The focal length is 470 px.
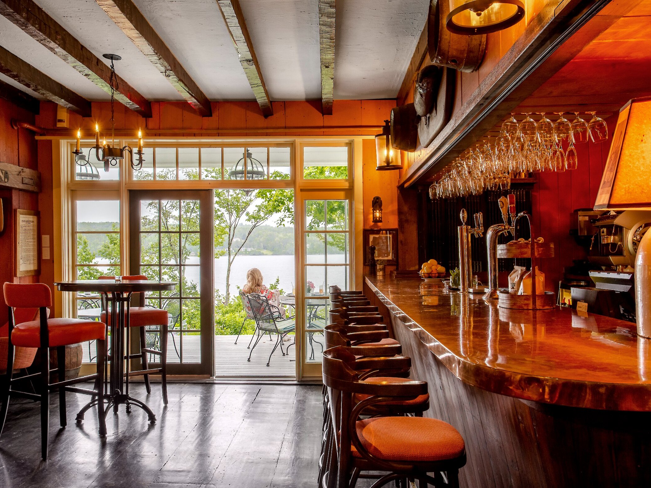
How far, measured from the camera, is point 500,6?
174 cm

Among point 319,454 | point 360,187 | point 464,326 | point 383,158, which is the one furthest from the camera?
point 360,187

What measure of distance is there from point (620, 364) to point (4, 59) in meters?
4.48

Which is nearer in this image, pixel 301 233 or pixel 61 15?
pixel 61 15

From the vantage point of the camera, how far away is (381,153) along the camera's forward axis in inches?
166

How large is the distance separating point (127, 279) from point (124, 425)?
1.25 m

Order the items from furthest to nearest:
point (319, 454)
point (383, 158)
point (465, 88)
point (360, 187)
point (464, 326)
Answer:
point (360, 187)
point (383, 158)
point (319, 454)
point (465, 88)
point (464, 326)

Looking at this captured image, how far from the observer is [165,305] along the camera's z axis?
201 inches

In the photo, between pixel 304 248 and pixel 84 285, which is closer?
pixel 84 285

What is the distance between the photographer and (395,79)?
4457 mm

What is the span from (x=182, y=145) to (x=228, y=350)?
3.14 metres

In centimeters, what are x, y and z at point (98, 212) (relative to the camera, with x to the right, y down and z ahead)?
(-247, -34, 506)

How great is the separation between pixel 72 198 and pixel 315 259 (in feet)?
8.96

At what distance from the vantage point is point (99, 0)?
2641 millimetres

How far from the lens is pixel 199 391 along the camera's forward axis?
14.8 feet

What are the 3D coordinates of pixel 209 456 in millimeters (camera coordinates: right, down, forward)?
(-740, 1355, 2976)

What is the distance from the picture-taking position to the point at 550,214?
4.93m

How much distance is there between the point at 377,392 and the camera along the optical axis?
4.37ft

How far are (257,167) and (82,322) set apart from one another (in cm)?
249

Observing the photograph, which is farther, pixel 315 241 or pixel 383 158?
pixel 315 241

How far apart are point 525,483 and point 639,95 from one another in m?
2.06

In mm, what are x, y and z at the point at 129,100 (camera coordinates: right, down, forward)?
(-1924, -1409, 4563)

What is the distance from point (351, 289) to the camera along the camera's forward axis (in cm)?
501
